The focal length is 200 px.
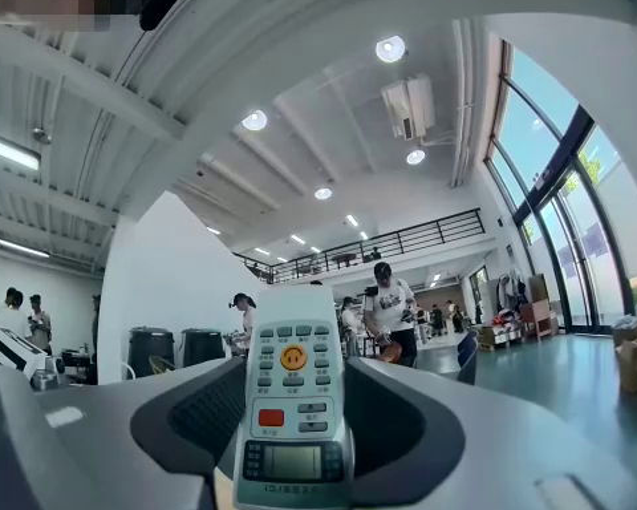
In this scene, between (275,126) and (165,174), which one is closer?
(165,174)

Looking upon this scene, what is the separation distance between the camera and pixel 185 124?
47.92 inches

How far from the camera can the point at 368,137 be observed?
5215 millimetres

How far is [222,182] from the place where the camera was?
641.8 centimetres

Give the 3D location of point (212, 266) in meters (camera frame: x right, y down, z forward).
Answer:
(-2.103, 0.216, 3.685)

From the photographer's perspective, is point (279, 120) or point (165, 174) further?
point (279, 120)

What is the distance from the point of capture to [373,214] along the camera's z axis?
21.103 ft

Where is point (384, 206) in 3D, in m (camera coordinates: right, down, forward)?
(2.126, -1.565, 6.319)

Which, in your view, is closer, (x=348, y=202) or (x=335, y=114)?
(x=335, y=114)

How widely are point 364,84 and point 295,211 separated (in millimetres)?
4885

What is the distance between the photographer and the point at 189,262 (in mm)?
3158

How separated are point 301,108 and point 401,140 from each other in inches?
115.29

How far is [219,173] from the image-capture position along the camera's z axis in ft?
19.528

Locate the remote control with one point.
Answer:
(293,412)

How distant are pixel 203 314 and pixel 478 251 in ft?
21.550

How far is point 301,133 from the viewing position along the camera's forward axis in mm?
4939

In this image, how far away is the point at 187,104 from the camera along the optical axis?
42.56 inches

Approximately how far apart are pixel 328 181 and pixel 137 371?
7134 mm
